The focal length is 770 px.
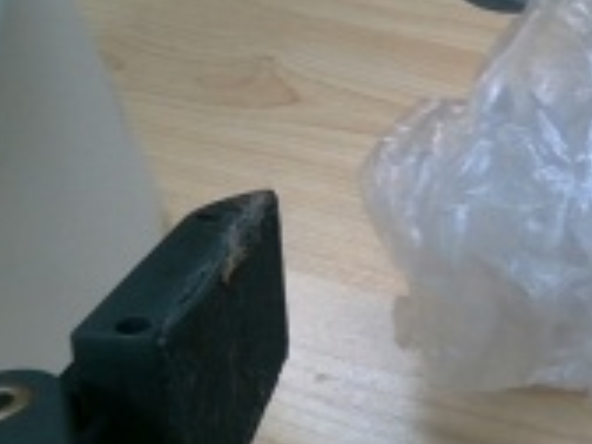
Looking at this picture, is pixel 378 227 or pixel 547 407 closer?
pixel 378 227

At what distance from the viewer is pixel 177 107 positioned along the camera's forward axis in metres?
0.264

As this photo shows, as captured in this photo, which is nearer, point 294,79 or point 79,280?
point 79,280

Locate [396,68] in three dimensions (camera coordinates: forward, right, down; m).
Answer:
(0.256, 0.034, -0.051)

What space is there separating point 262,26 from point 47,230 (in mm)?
142

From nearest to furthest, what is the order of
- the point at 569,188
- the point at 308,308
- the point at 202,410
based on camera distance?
1. the point at 202,410
2. the point at 569,188
3. the point at 308,308

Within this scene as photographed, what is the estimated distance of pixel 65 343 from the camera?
0.182m

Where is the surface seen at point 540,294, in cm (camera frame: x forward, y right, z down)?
(11.9, 3.9, 1.2)

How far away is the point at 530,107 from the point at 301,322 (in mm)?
94

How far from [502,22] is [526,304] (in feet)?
0.549

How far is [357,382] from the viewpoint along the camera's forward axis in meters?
0.185

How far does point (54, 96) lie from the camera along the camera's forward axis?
6.39 inches

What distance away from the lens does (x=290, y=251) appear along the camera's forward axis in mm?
215

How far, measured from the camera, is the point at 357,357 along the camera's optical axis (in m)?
0.189

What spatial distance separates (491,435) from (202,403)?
0.352 feet

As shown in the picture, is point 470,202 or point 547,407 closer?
point 470,202

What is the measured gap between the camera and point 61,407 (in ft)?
0.234

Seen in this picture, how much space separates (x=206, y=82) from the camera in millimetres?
269

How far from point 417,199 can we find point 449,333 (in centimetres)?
2.4

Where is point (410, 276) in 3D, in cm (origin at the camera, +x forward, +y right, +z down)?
(13.3, 2.0, 1.0)

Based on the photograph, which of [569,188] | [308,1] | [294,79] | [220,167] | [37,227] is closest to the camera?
[569,188]

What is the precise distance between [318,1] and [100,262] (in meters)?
0.145

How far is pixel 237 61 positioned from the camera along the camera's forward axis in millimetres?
274
